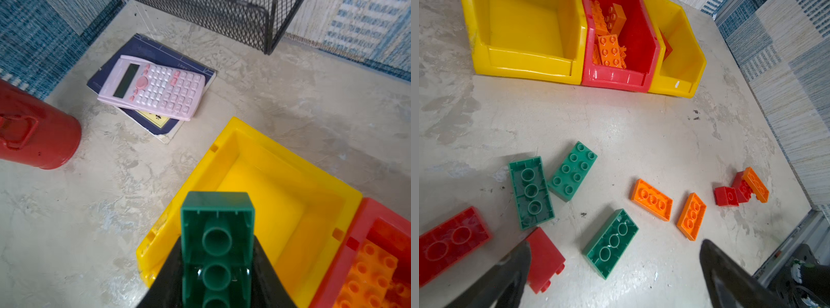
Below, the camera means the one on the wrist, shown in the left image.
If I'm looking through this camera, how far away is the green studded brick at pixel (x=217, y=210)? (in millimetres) The camera is 77 millimetres from the green studded brick at pixel (x=217, y=210).
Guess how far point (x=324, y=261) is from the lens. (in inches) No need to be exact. I'd say 5 inches.
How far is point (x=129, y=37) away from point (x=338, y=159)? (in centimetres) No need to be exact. It's about 40 centimetres.
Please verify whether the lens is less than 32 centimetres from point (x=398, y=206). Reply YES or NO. YES
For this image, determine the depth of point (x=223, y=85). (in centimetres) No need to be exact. Close to 27 centimetres.
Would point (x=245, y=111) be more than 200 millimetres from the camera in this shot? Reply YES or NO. YES
